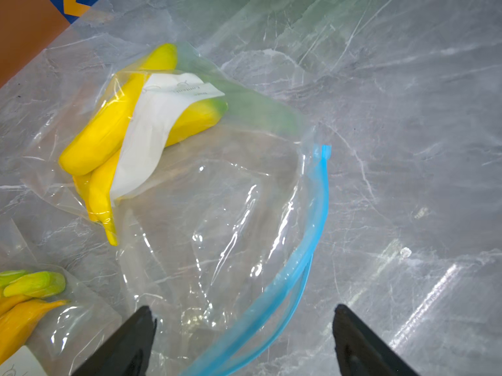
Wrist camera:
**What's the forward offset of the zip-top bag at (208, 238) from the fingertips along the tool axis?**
12.2 cm.

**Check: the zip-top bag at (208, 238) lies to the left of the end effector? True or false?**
true

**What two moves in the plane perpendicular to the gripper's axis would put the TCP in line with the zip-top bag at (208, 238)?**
Left 3.8 cm and down 5.5 cm.

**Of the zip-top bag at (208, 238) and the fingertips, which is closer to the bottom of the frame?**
The fingertips.

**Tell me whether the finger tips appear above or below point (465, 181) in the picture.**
Below.

